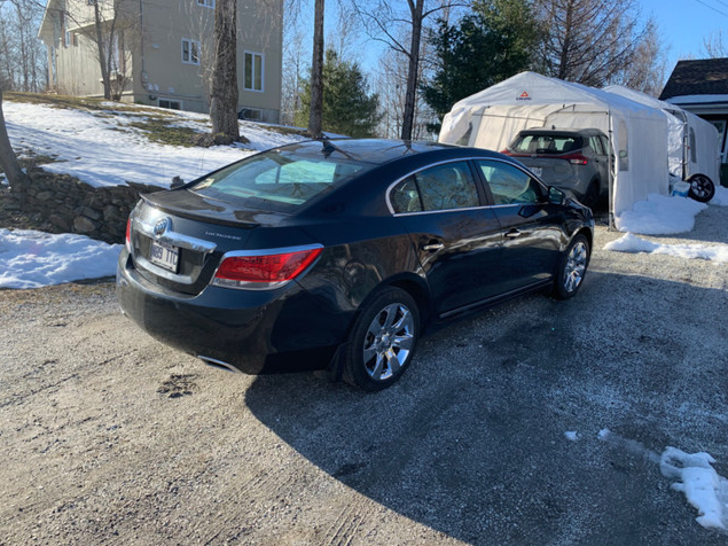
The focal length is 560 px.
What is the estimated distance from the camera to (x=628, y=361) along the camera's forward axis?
4510 mm

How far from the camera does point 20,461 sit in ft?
9.44

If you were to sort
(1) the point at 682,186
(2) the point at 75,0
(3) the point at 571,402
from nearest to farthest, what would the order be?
(3) the point at 571,402 → (1) the point at 682,186 → (2) the point at 75,0

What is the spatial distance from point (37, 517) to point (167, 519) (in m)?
0.58

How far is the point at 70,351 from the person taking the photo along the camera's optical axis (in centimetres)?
414

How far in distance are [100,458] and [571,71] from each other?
28253mm

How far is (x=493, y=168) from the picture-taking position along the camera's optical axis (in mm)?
4806

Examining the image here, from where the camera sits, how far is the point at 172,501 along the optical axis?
8.72 feet

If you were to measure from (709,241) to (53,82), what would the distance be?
113 ft

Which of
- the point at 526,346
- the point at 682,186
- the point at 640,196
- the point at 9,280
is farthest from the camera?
the point at 682,186

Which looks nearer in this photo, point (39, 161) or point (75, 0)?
point (39, 161)

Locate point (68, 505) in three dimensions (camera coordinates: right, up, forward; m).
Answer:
(-1.38, -1.09, 2.60)

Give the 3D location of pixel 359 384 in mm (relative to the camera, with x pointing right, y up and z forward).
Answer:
(-30, -721, 3580)

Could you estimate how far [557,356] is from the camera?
14.8 ft

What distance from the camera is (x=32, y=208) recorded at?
739cm

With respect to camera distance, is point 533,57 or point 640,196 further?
point 533,57

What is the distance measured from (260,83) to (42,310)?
963 inches

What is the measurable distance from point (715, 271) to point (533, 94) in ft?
17.6

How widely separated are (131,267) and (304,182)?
126 cm

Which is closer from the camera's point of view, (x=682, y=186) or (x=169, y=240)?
(x=169, y=240)

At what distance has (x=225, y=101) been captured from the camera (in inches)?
518

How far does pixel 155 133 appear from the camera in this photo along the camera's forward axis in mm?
13456

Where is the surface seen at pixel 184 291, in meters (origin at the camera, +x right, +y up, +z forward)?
(-1.04, -0.11, 3.19)
